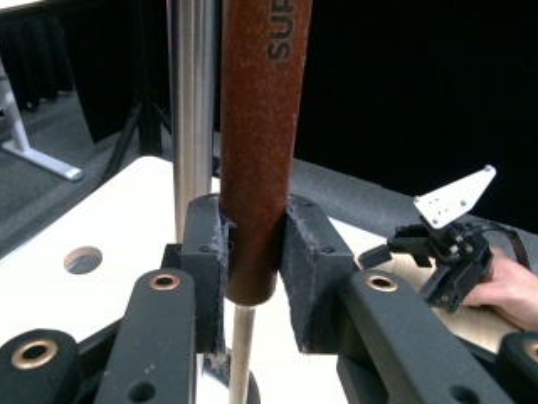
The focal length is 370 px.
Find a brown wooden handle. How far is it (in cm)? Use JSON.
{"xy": [266, 24], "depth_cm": 7.4}
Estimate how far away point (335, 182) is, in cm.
170.1
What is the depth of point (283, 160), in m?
0.09
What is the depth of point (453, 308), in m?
0.38
